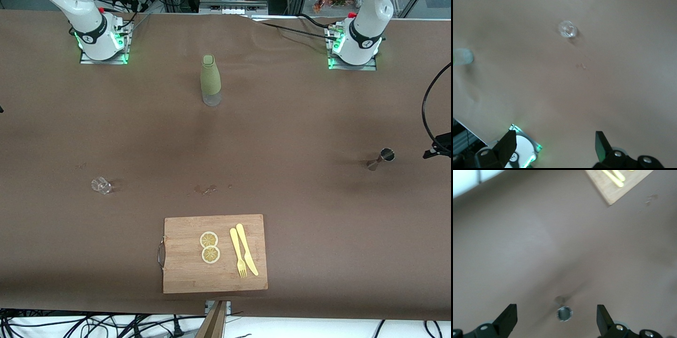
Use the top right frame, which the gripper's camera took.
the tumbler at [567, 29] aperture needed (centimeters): 6.8
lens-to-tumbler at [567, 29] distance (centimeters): 47.6
